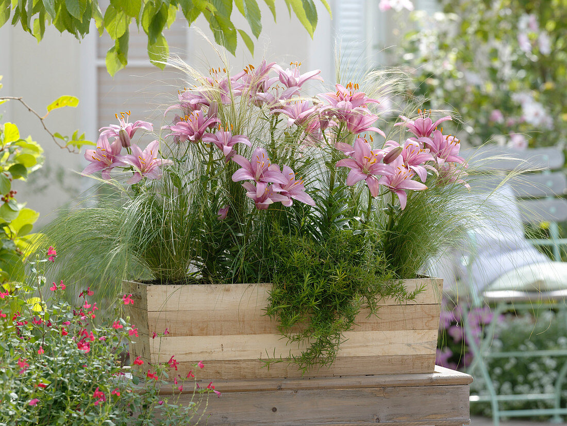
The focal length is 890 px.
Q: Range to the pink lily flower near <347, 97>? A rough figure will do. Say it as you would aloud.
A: One hundred seventy-seven centimetres.
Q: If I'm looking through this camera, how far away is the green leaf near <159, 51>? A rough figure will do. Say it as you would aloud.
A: Two hundred four centimetres.
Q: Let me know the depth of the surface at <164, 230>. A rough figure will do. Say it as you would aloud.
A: One hundred seventy-six centimetres.
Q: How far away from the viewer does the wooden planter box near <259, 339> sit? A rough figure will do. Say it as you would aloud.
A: One hundred seventy-five centimetres.
